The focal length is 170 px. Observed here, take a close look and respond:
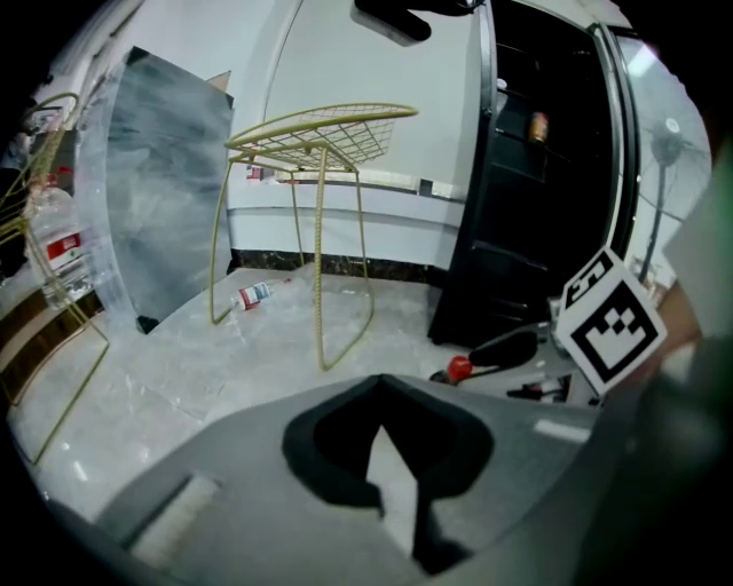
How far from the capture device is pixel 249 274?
2.275 feet

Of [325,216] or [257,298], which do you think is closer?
[257,298]

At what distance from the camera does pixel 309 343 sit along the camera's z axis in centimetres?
39.3

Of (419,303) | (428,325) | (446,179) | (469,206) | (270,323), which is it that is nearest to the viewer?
(469,206)

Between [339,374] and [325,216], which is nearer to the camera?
[339,374]

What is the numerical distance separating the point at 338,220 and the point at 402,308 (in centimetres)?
43.9

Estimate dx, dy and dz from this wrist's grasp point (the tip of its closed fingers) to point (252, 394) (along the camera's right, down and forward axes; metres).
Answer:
(-0.232, 0.137, 0.141)

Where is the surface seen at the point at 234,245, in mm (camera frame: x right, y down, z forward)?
(-664, -219, 675)

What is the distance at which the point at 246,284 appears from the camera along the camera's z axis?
0.609m

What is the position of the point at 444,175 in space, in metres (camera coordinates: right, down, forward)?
(0.374, -0.612, 0.772)

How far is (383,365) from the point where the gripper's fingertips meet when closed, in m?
0.281

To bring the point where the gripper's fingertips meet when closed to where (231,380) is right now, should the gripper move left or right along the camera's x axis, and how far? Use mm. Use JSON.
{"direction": "left", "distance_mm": 289}

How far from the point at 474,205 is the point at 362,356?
400 mm

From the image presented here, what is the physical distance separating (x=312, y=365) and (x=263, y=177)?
87.0cm

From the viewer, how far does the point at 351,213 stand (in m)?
0.665

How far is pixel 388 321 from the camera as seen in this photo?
1.711ft

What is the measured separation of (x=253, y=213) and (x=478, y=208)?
0.826m

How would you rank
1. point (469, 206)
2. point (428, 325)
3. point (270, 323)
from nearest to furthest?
1. point (469, 206)
2. point (270, 323)
3. point (428, 325)

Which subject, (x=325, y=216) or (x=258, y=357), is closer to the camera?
(x=258, y=357)

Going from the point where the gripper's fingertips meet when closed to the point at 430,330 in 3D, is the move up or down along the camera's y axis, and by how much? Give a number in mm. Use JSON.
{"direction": "down", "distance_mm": 47}

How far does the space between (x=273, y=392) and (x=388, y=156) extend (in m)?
1.020

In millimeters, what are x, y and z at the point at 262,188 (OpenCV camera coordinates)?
(-469, -437, 591)

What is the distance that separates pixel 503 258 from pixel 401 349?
0.334 metres

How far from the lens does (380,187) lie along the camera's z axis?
0.800 metres

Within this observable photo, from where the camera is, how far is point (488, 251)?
34.0 centimetres

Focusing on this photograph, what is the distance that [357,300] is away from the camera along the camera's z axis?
2.005ft

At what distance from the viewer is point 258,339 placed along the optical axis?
37.4 centimetres
